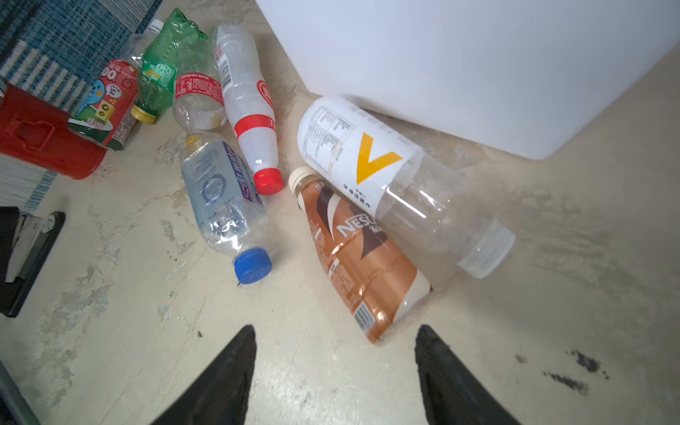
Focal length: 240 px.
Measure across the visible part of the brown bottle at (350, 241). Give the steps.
Physical span ~ 5.2 cm
Opposite edges: (323, 266), (374, 221)
Span in the image = sqrt((374 - 323)**2 + (266 - 221)**2) = 68 px
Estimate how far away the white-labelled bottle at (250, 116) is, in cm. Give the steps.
Physical span ~ 20.2 cm
Opposite edges: (231, 25), (268, 194)
Span in the image = sqrt((268 - 231)**2 + (194 - 25)**2) = 173 px
Depth = focal length * physical span / span in the image = 240 * 20.2 / 173 = 28.0 cm
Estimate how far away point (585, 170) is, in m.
0.194
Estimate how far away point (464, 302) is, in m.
0.194
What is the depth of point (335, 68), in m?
0.231
